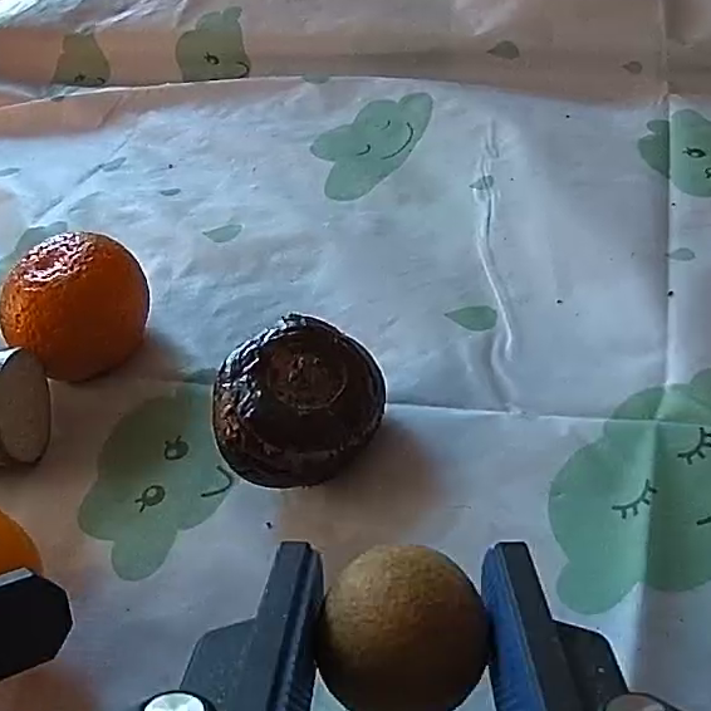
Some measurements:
- Which side of the orange @ (74, 295) do I nudge, left or right, so it ends up farther from the middle of the image?
= right
- To carry something from the orange @ (74, 295) over to the round brown-green fruit @ (402, 636), which direction in the camera image does the arm travel, left or right?
= right
- If a second camera were placed far out along the first camera's view direction, facing back at it, which object would it see as closer, the dark brown fruit @ (298, 397) or the round brown-green fruit @ (402, 636)?
= the dark brown fruit
